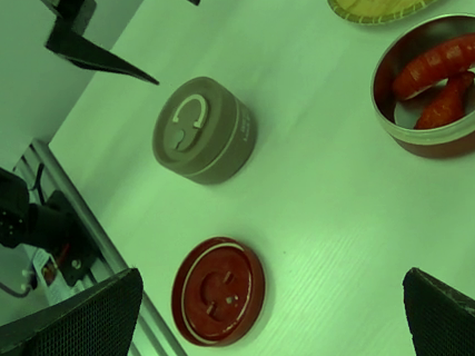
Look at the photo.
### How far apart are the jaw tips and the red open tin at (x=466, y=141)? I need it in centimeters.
Around 26.3 centimetres.

